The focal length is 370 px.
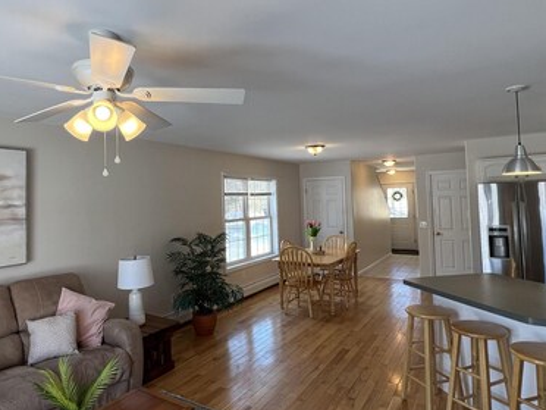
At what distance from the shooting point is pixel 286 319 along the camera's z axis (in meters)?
4.87

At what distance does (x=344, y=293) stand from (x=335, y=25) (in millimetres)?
4491

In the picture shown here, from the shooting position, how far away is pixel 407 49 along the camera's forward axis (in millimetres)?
1952

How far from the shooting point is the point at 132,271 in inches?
129

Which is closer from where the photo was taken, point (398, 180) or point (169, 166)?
point (169, 166)

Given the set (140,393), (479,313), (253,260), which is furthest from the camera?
(253,260)

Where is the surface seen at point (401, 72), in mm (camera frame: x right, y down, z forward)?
(763, -816, 2308)

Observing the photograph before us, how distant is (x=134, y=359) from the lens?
2.79 metres

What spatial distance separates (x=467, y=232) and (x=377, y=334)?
3.03 meters

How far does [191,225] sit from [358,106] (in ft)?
9.17

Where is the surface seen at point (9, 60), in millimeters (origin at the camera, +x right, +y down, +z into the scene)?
(-1393, -758, 1734)

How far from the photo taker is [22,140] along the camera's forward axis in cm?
295

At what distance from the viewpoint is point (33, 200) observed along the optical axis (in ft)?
9.88

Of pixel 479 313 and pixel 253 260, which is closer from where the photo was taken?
pixel 479 313

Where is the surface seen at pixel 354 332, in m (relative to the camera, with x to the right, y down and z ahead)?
(0.89, 1.45, 4.40)

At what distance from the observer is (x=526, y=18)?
171cm

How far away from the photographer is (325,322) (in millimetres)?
4782

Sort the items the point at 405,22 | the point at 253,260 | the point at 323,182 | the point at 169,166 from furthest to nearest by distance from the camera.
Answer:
the point at 323,182 → the point at 253,260 → the point at 169,166 → the point at 405,22

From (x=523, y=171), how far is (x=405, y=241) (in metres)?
7.55

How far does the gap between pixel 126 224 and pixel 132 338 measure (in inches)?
58.2

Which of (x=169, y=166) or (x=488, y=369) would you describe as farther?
(x=169, y=166)

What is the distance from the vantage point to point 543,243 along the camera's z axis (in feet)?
14.4

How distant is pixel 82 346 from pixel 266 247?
419 centimetres
